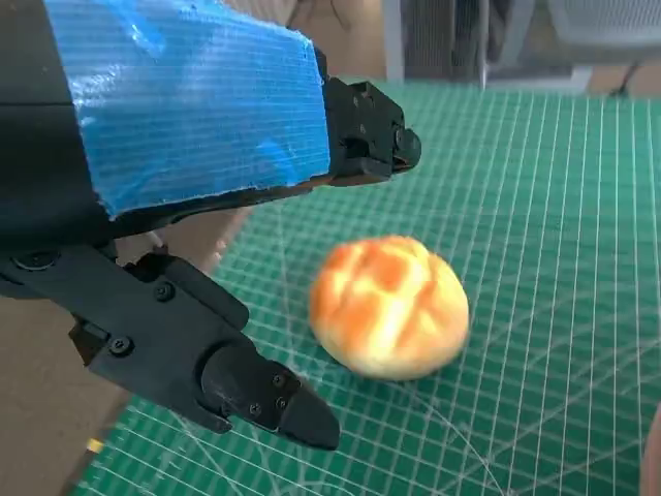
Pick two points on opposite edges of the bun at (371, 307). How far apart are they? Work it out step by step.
Actual size ≈ 7.4 cm
Edge pixels: (309, 307), (468, 307)
Size in pixels = 468 − 309 = 159 px
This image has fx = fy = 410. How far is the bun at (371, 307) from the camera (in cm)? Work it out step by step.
Distance = focal length × actual size ÷ size in pixels = 410 × 7.4 ÷ 159 = 19.1 cm
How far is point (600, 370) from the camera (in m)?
0.20
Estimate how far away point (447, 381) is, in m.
0.20
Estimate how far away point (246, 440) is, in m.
0.20
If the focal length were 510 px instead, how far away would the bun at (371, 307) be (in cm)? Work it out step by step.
Distance = focal length × actual size ÷ size in pixels = 510 × 7.4 ÷ 159 = 23.7 cm
